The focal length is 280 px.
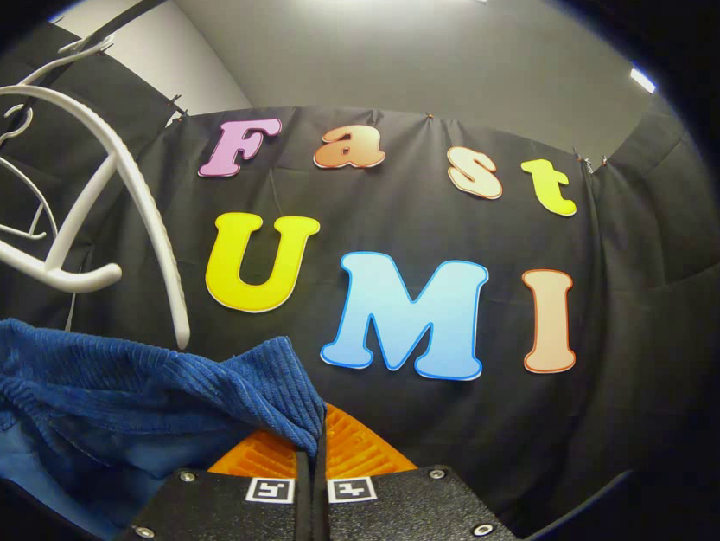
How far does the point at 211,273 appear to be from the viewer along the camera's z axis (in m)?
0.692

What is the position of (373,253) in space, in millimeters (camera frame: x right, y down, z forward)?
(35, -49, 691)

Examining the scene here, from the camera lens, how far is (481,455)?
0.467m

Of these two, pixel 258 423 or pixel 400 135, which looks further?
pixel 400 135

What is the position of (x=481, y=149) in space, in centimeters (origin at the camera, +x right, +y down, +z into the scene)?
(44.3, -47.0, 82.0)

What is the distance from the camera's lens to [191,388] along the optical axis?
0.094 m

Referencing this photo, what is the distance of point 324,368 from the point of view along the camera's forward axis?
58.9 centimetres

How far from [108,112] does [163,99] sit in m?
0.327

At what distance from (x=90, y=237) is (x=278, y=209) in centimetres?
74.7

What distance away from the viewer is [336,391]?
0.564 metres

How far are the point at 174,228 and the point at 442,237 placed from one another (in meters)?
0.813

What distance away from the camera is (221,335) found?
0.626 metres

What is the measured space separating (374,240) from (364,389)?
40.8cm

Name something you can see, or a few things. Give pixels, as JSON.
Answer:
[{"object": "white hanger", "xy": [102, 167]}, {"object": "black cloth wall", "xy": [621, 305]}]

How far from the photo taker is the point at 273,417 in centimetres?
9.6

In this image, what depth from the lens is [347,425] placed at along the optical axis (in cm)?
10.9

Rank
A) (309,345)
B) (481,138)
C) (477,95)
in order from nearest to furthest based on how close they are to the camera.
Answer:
(309,345) → (481,138) → (477,95)

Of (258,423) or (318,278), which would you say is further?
(318,278)
